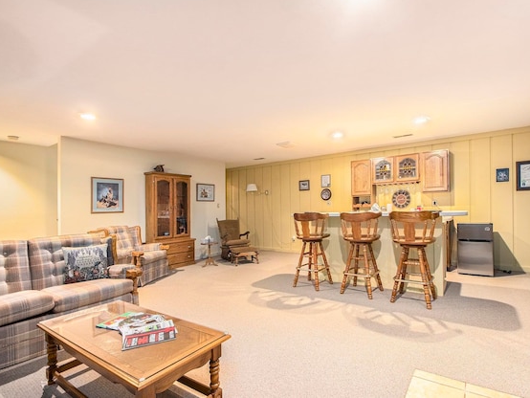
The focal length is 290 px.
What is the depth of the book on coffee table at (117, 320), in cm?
191.5
